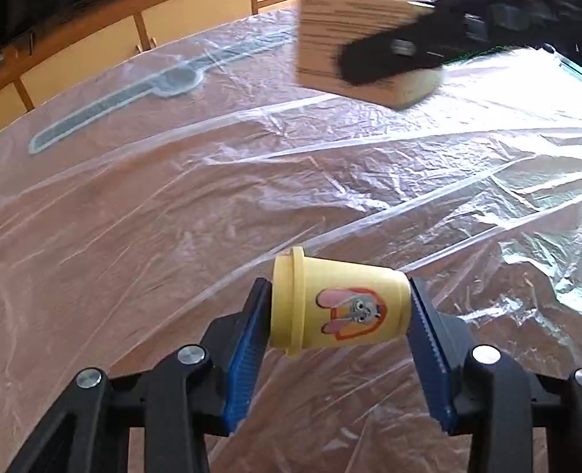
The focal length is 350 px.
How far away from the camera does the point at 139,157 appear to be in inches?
7.97

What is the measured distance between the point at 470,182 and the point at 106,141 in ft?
0.77

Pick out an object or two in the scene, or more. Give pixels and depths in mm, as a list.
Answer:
- small yellow cup [340,310]: 99 mm
- bench [110,233]: 173 mm

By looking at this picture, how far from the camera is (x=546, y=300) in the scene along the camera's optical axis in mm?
140

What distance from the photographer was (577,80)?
0.845ft

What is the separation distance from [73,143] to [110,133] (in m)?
0.03

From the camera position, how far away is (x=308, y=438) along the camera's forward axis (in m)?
0.12

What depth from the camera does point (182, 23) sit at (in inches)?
51.94

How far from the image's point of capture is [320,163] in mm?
193

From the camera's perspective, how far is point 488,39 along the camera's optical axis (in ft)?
0.22

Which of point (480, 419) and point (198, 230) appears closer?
point (480, 419)

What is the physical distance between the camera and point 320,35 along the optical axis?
138 millimetres

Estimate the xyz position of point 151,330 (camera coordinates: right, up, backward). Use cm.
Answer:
(-6.2, -4.2, -14.5)

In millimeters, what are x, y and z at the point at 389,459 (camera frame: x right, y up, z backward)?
(34, -86, -112)

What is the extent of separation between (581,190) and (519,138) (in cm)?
5.9

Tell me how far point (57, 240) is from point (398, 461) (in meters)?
0.20

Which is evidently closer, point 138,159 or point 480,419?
point 480,419

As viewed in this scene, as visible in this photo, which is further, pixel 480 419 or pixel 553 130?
pixel 553 130
